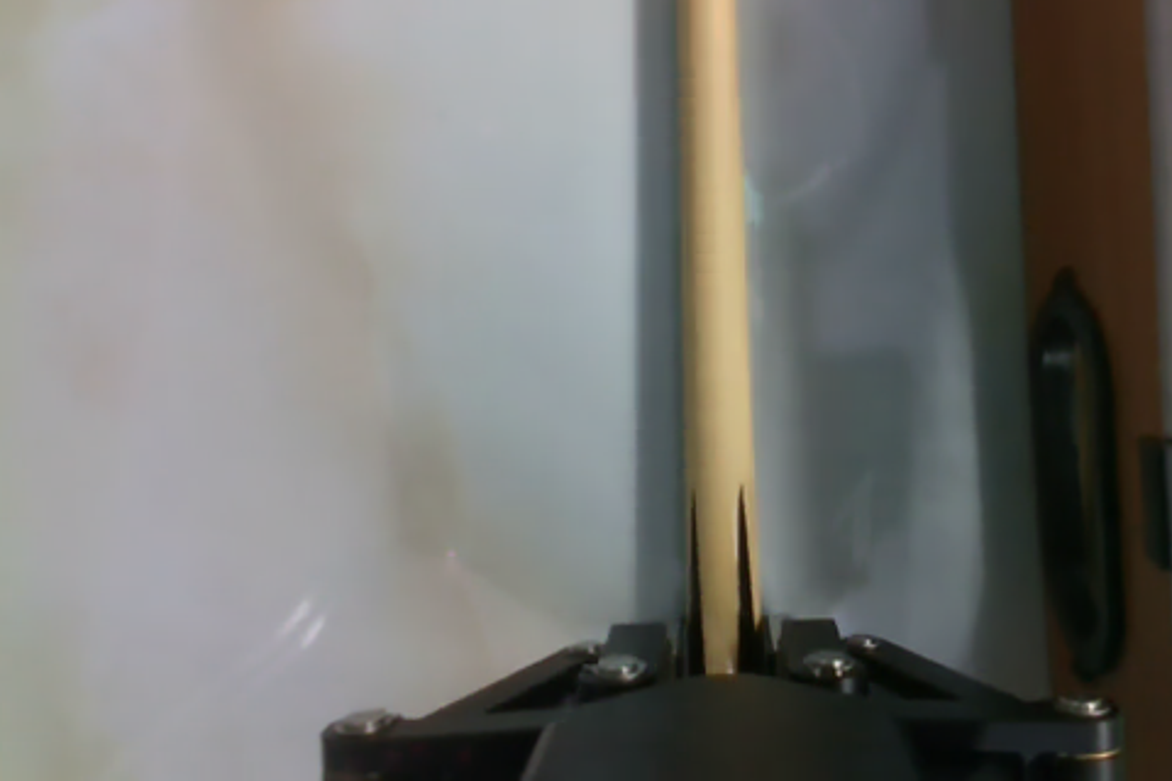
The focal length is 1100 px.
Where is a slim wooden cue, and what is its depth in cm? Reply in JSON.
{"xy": [721, 442], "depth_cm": 22.5}
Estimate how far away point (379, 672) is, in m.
0.260
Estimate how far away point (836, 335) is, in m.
0.260
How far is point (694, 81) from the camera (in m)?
0.229
